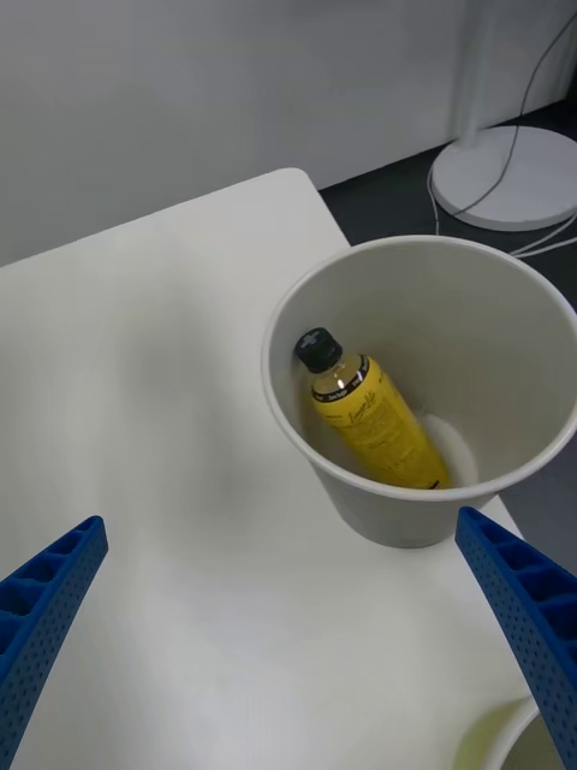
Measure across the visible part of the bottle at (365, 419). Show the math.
True span: about 6.1 cm
Edges: (342, 438), (399, 392)
Span in pixels = sqrt((399 - 342)^2 + (438 - 392)^2) = 73 px
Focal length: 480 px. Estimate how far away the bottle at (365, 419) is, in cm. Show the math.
Distance from the camera = focal length * true span / span in pixels = 480 * 6.1 / 73 = 40.1 cm
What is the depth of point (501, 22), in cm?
166.6
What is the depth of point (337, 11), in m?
1.45
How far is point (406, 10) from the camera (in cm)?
151.8
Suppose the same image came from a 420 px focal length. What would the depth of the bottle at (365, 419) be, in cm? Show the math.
Distance from the camera = focal length * true span / span in pixels = 420 * 6.1 / 73 = 35.1 cm
